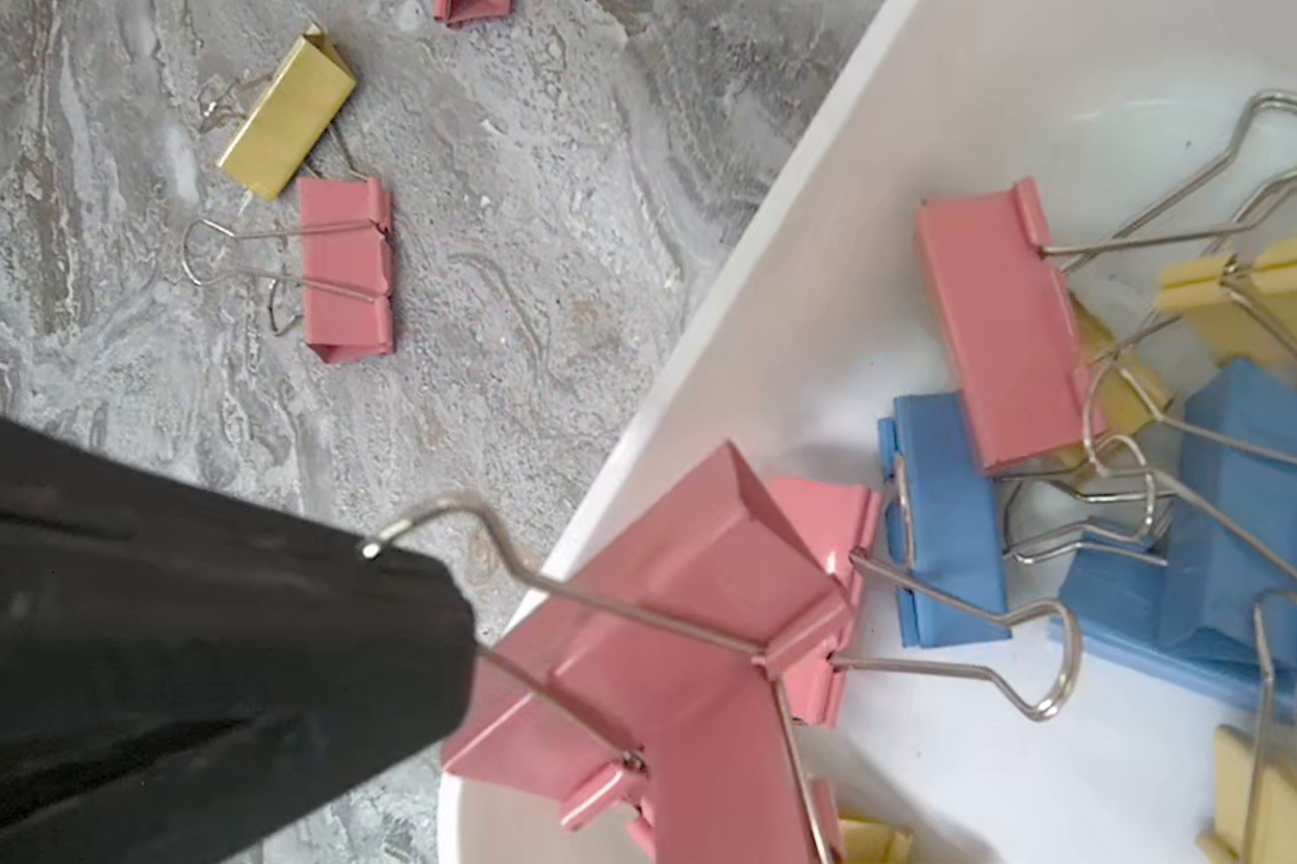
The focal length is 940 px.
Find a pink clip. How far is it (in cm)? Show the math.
Pixel: (998, 294)
Endpoints: (970, 198), (1044, 452)
Apparent size = √((1044 - 970)² + (452 - 198)²) = 265 px
True size ≈ 5.0 cm
Depth = focal length × true size / apparent size = 940 × 5.0 / 265 = 17.7 cm
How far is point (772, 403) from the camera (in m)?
0.205
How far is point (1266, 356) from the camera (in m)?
0.177
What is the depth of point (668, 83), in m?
0.261
